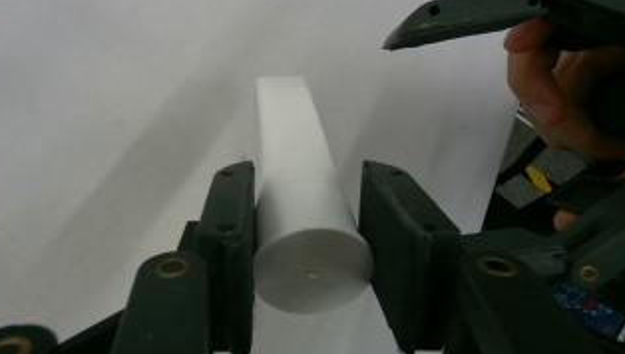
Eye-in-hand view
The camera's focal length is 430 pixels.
pixel (287, 321) depth from viewpoint: 19 centimetres
camera-nearest of pixel (508, 122) and pixel (64, 317): pixel (64, 317)
3D distance between pixel (582, 211) and pixel (26, 285): 20 centimetres
